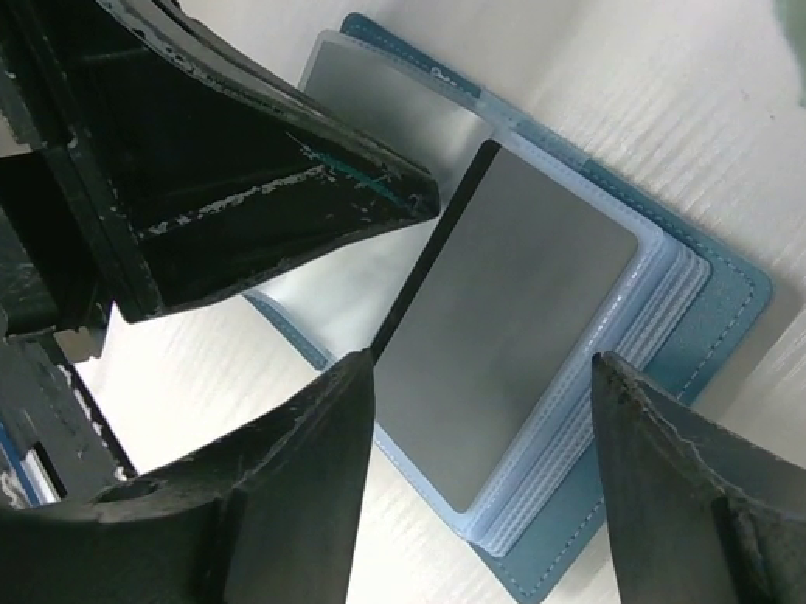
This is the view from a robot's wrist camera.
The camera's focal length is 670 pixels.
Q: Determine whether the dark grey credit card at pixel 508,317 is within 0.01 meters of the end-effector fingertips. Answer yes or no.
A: no
